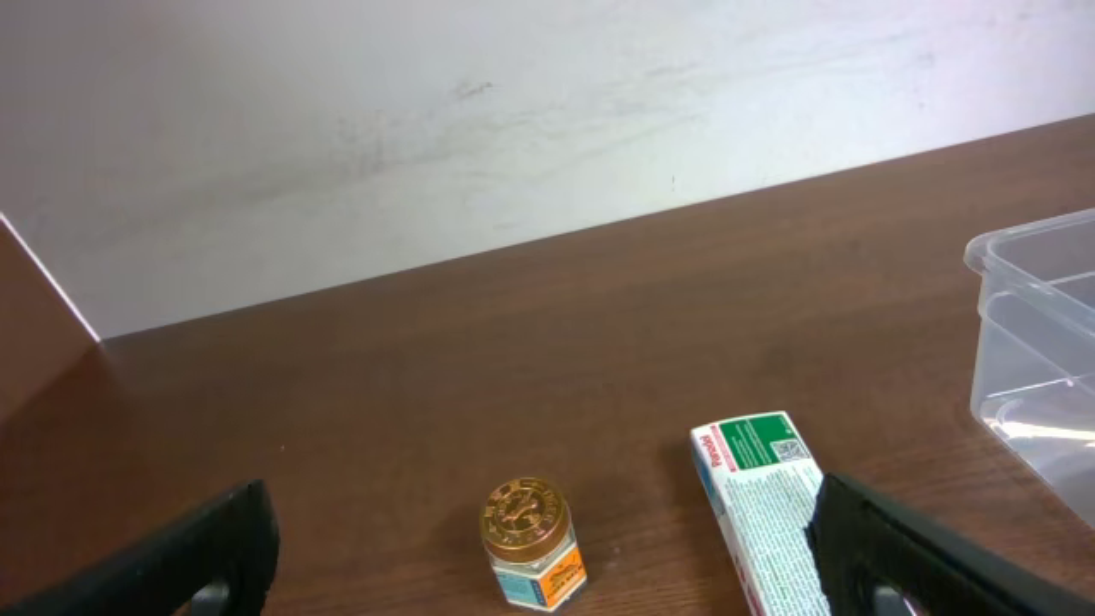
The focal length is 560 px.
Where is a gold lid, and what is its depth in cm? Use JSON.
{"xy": [526, 514], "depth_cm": 24.0}
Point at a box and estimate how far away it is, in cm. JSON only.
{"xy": [758, 469], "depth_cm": 26.3}
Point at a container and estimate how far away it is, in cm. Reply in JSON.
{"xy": [1032, 259], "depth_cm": 25.7}
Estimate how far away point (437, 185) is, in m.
0.604
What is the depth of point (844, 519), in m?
0.086
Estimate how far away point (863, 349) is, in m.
0.361
